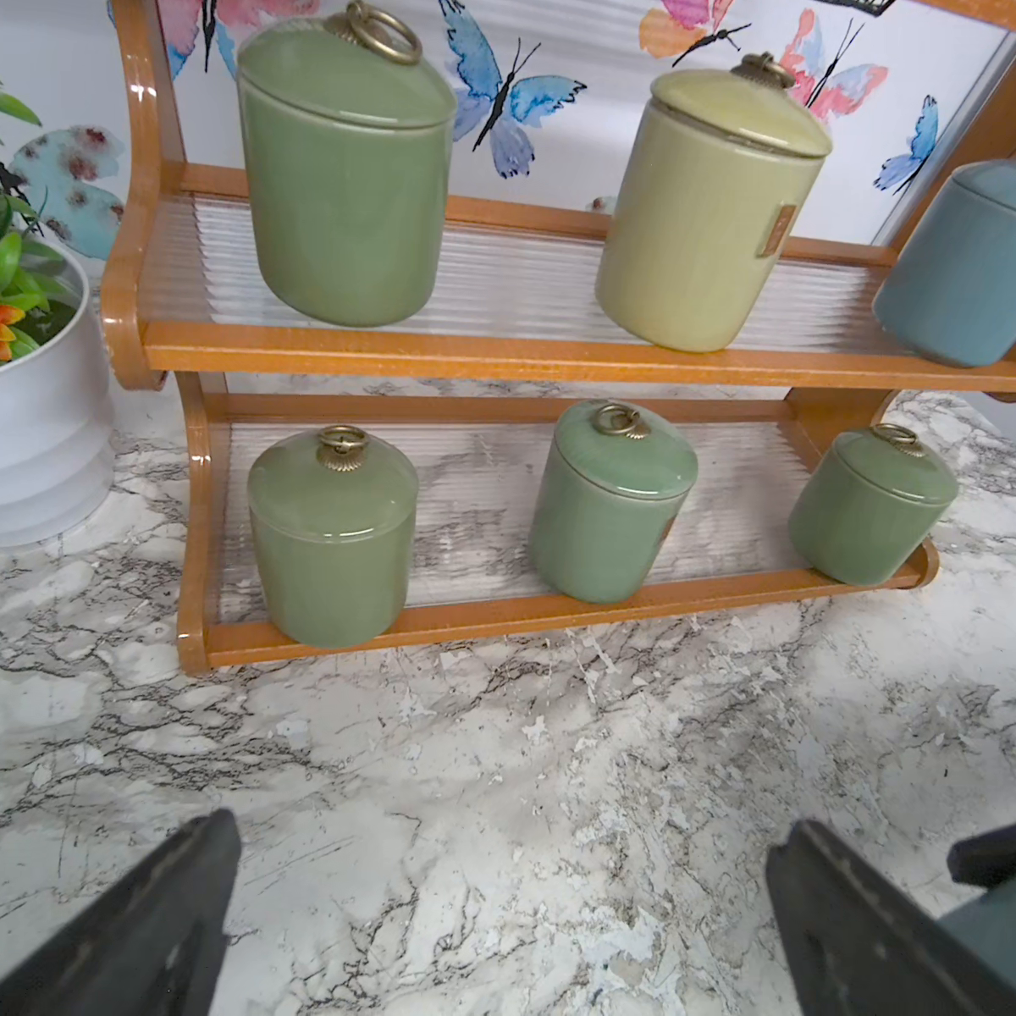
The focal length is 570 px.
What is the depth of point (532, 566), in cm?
37.0
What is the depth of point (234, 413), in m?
0.371
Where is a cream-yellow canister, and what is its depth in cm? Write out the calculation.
Position in the image: (731, 150)
Endpoints: (629, 159), (786, 236)
Size in the image = √((786 - 629)² + (236 - 159)²) = 175 px
Physical size ≈ 7.2 cm
Depth = focal length · physical size / size in the image = 570 · 7.2 / 175 = 23.5 cm
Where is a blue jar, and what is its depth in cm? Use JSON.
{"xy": [1013, 223], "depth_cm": 27.4}
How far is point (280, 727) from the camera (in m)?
0.284
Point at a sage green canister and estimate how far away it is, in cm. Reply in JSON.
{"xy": [347, 103], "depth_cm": 17.8}
